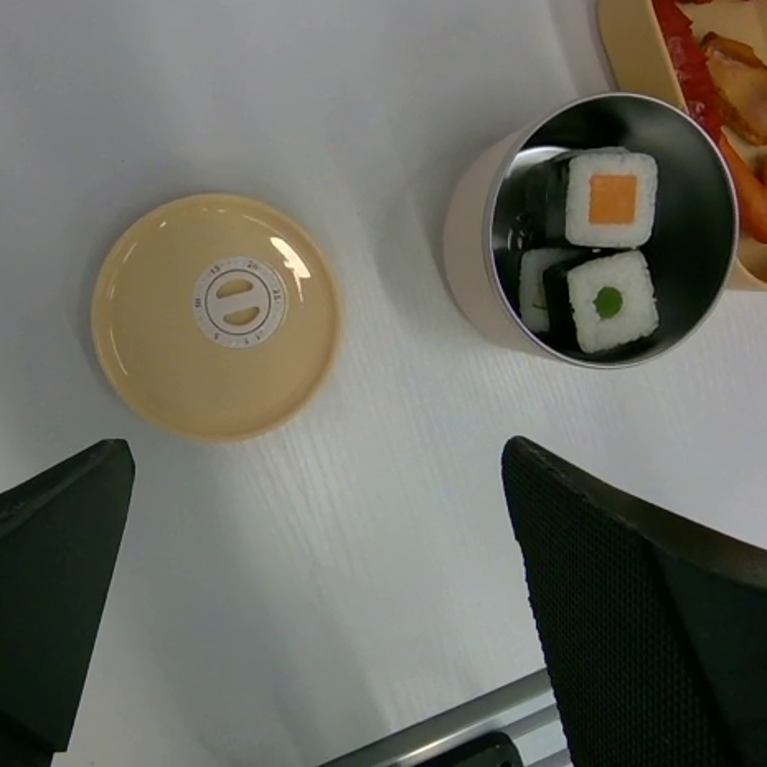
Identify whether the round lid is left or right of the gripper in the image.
Left.
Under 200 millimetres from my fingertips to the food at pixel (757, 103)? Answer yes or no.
No.
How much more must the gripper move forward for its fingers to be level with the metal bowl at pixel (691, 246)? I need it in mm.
About 152 millimetres.
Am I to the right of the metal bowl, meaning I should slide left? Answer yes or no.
No.
